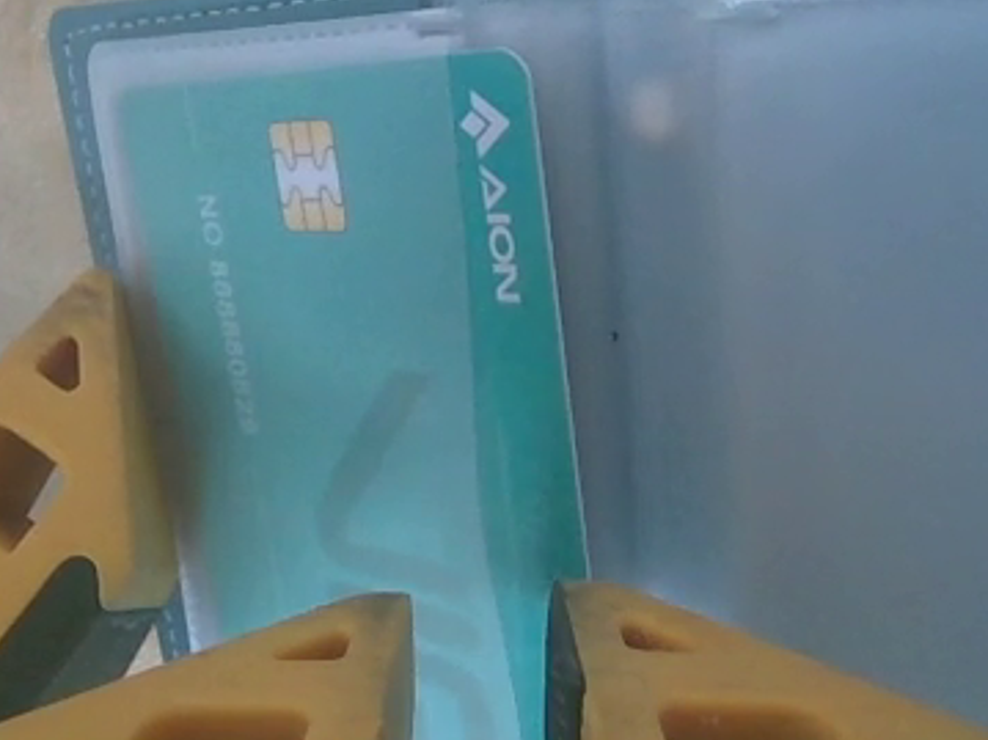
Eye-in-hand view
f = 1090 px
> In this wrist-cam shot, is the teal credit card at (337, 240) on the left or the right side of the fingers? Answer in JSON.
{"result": "left"}
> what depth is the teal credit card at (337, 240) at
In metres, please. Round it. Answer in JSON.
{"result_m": 0.11}
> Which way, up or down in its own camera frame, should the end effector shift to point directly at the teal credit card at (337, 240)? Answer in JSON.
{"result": "up"}
